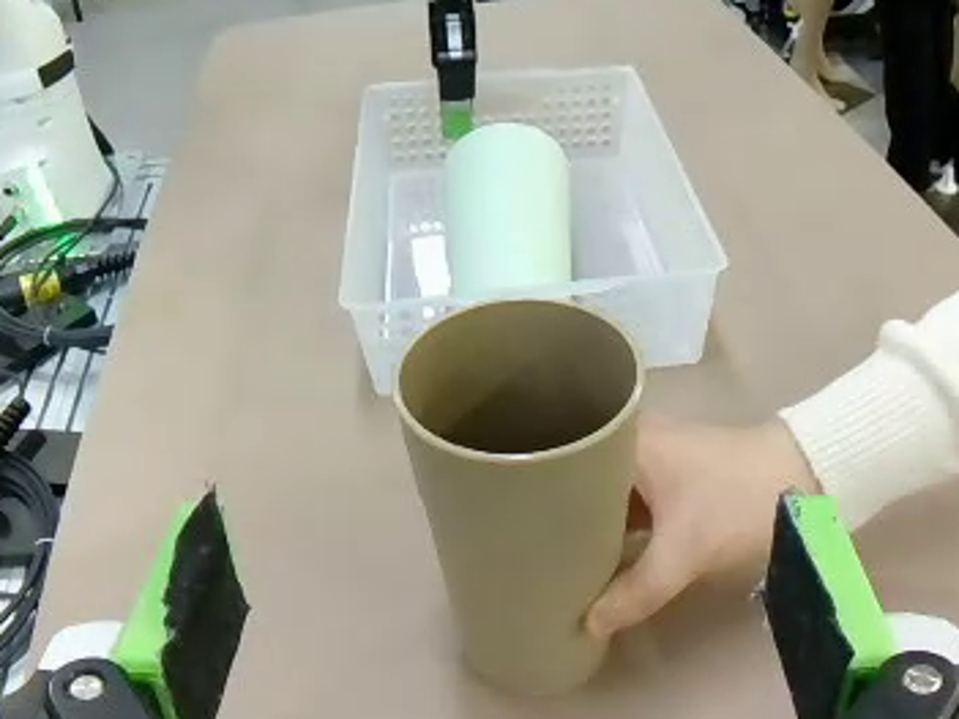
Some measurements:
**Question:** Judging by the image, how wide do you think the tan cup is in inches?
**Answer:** The span of the tan cup from edge to edge is 3 inches.

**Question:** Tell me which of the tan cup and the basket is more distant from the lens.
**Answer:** Ranking the tan cup and the basket by depth, the farther comes out as the basket.

